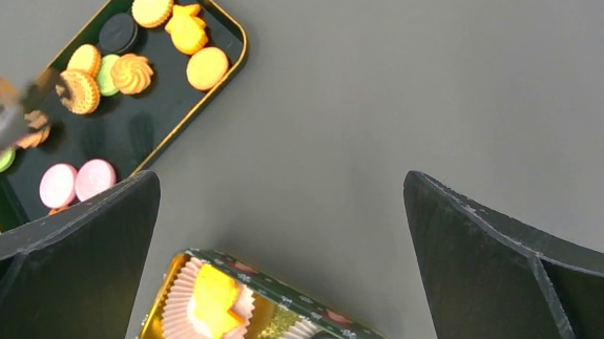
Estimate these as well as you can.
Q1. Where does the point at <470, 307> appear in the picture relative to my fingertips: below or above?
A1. Below.

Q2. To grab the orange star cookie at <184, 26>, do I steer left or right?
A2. Left.

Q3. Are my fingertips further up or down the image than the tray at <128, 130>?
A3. Down.

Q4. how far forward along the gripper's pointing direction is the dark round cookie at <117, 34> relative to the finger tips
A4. 28.0 cm.

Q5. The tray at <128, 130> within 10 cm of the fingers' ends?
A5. No.

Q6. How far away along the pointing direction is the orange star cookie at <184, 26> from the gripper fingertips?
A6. 25.8 cm.

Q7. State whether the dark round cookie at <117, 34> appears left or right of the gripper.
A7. Left.

